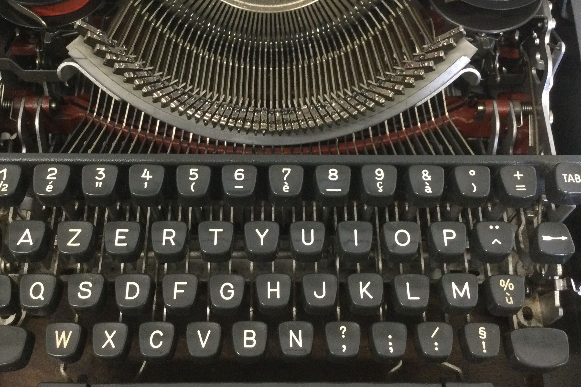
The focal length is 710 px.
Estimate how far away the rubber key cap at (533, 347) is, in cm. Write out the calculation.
Endpoints: (505, 349), (569, 349)
Physical span ≈ 2.6 cm
Apparent span = 569 - 505 = 64 px
Distance = focal length × physical span / apparent span = 710 × 2.6 / 64 = 28.8 cm
